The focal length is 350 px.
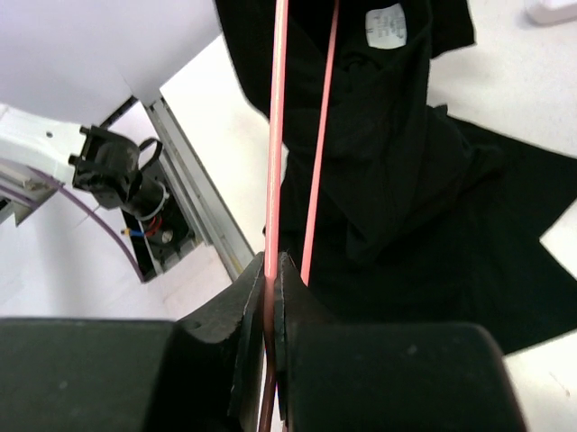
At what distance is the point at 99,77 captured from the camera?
68.9 cm

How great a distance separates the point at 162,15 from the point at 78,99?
0.234 m

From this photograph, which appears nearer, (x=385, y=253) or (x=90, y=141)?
(x=385, y=253)

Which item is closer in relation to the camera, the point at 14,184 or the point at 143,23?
the point at 143,23

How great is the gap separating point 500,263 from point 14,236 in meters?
0.870

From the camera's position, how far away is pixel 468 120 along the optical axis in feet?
1.309

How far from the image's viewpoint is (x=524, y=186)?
0.340m

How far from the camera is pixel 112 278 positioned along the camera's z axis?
0.544 m

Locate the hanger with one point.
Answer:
[275,135]

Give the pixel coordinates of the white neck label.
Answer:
[388,22]

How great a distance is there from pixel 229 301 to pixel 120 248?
545mm

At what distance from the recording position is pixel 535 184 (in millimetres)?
337

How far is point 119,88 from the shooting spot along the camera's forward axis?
722 mm

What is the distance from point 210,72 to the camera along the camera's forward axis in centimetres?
67.2

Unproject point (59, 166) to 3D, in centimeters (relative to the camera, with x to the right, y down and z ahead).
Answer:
(-27.7, -6.6, 42.1)

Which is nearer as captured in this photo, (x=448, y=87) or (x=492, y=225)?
(x=492, y=225)

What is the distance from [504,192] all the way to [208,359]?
0.381m

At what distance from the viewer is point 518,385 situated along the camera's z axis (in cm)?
27.9

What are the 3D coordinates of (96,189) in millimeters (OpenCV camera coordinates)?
(-247, -41, 448)
